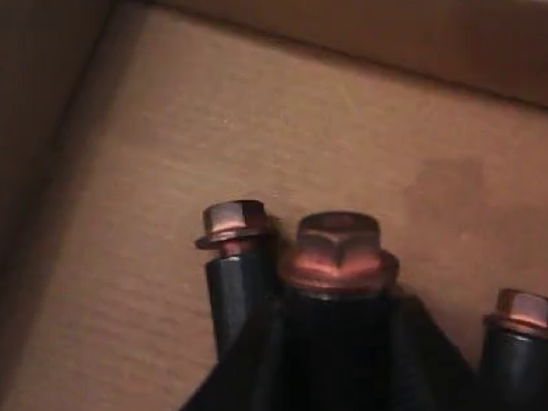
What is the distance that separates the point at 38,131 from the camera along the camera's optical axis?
0.564 feet

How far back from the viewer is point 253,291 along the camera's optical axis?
0.491 feet

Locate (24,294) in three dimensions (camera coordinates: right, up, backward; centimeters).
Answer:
(-6.3, -2.2, -17.5)

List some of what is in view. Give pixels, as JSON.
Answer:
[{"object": "box", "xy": [345, 8]}]

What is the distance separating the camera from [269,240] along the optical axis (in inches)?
6.22

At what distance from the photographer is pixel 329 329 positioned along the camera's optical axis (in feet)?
0.35

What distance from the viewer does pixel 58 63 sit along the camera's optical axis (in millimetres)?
171

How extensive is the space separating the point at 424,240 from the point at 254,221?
0.04 meters

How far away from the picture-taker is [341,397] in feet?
0.36

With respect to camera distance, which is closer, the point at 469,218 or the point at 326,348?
the point at 326,348

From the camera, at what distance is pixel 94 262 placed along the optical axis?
17.4cm

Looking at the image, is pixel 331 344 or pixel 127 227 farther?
pixel 127 227

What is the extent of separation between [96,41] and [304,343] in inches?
4.54

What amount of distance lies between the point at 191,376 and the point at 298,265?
70 millimetres

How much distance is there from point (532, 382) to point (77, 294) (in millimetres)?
113

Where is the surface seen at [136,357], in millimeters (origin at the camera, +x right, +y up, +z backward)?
(-34, -38, -168)

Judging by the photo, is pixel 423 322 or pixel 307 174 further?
pixel 307 174

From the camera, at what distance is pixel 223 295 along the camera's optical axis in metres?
0.15
